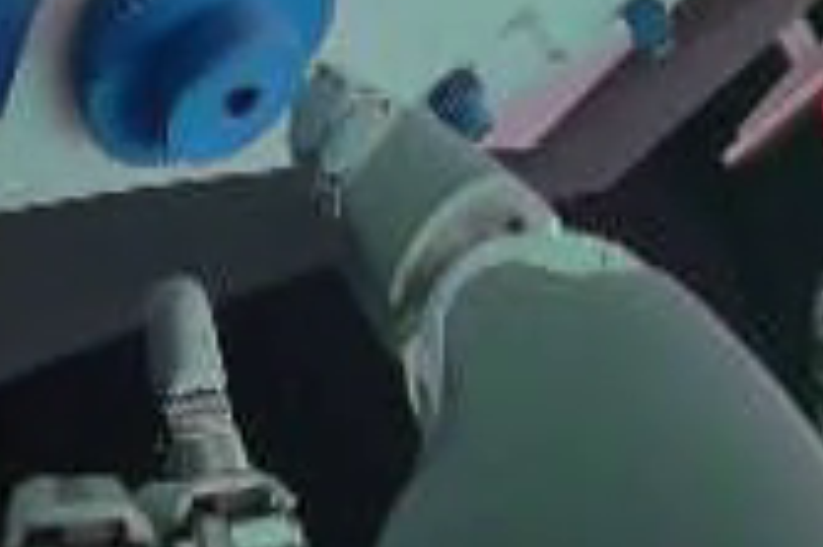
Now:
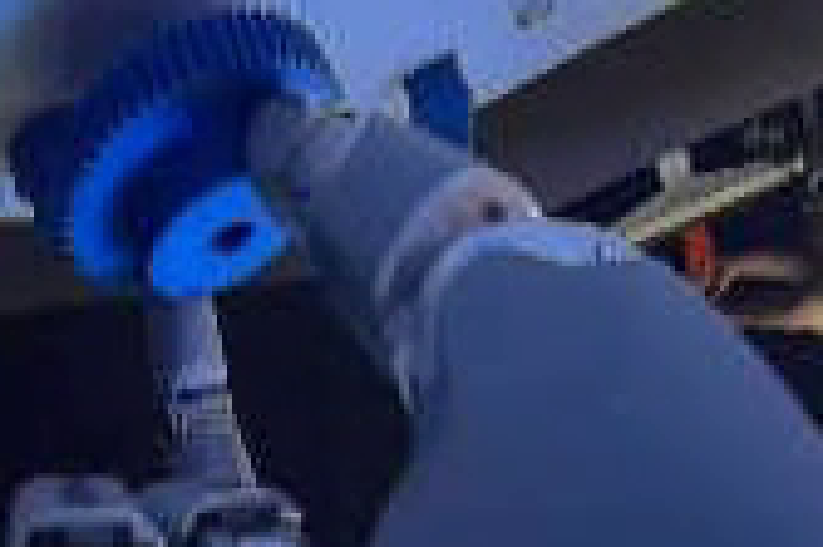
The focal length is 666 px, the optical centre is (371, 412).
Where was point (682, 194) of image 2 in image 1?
[812, 64]
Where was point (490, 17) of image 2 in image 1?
out of view
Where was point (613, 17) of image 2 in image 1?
out of view
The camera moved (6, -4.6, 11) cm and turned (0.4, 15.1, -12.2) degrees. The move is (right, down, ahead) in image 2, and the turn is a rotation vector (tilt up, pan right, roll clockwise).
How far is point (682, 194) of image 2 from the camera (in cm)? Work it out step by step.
Match in image 1: (812, 64)
Lens distortion: too large to triangulate
Depth by eye ≈ 141.2 cm
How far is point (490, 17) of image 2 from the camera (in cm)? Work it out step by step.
Match in image 1: out of view, so can't triangulate
Depth by eye ≈ 18.0 cm
